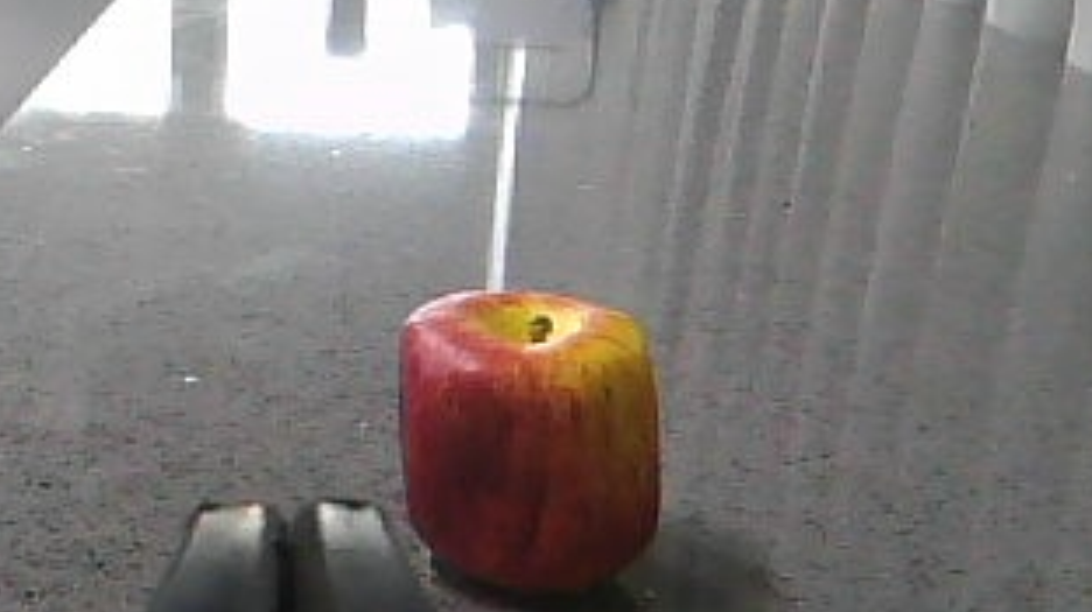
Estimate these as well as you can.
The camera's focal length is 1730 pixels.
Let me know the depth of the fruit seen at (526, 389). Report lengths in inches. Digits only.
15.9

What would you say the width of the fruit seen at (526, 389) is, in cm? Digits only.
6.1

